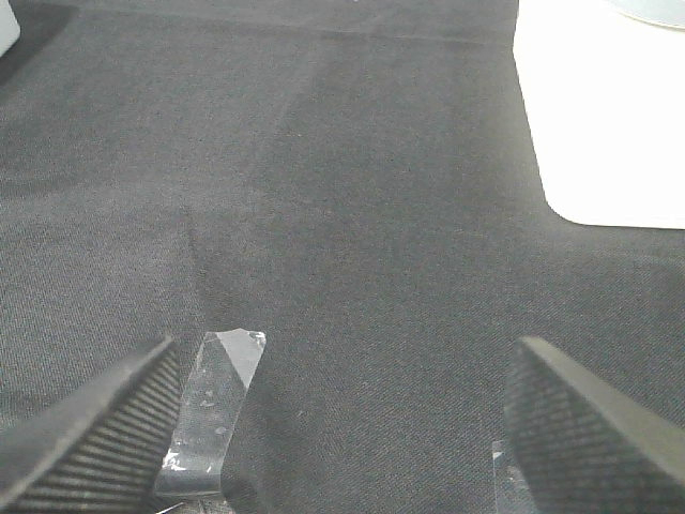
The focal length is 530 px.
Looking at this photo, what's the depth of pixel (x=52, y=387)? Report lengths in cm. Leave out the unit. 34
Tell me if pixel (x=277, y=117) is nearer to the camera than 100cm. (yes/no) yes
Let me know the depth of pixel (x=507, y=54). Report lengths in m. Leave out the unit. 0.60
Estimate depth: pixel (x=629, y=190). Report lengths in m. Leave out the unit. 0.42
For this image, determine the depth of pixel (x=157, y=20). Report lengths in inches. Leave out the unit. 25
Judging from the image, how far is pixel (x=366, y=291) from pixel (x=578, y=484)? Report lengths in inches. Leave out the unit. 12
